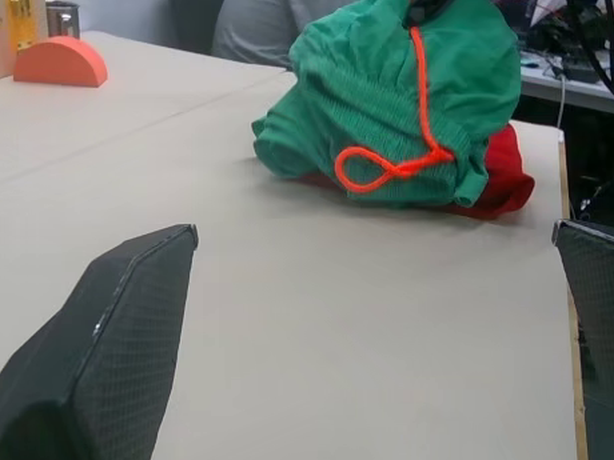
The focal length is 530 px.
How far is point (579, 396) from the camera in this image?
10.10 inches

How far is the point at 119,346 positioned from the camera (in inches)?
2.65

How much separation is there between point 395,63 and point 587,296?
312 mm

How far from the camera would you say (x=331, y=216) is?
38.9 centimetres

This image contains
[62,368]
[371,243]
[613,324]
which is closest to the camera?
[62,368]

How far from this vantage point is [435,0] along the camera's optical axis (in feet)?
1.229

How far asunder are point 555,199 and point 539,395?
26.0cm

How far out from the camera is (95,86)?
62.9cm

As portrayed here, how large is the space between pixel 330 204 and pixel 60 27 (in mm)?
473

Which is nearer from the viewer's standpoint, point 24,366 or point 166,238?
point 24,366

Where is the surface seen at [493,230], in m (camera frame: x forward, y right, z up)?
(0.396, 0.141, 0.000)

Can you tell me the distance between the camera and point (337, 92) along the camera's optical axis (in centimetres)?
37.4

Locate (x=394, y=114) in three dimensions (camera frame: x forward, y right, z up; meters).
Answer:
(0.369, 0.062, 0.083)

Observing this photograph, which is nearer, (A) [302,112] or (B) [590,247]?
(B) [590,247]

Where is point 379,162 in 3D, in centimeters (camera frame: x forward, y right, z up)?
(37.1, 5.1, 4.8)

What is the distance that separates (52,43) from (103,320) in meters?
0.646

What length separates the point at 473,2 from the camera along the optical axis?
14.84 inches

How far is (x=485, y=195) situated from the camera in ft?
1.331

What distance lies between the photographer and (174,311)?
0.091 m

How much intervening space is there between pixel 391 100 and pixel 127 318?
32.9cm

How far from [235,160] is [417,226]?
175 millimetres

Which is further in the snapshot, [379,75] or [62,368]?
[379,75]

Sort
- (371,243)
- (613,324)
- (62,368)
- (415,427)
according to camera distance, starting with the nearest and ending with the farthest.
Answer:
(62,368) < (613,324) < (415,427) < (371,243)
